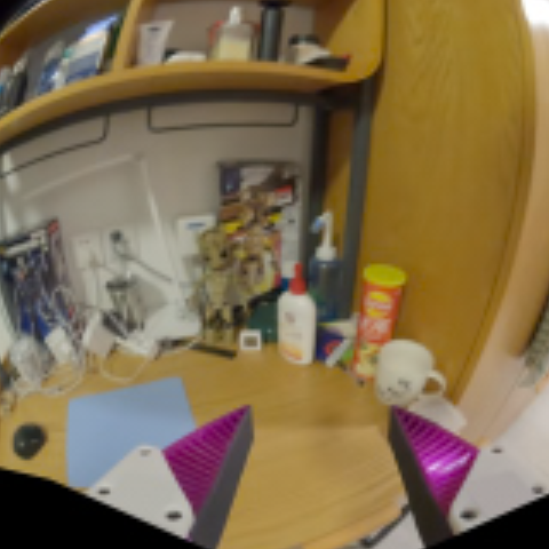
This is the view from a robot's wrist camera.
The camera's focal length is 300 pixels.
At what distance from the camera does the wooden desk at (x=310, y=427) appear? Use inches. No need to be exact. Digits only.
17
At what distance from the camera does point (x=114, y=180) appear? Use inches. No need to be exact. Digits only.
24
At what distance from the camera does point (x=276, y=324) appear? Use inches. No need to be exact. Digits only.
26
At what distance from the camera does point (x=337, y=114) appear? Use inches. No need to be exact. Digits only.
25
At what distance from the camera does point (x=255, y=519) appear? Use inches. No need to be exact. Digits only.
12
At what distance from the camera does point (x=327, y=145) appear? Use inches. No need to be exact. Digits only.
27
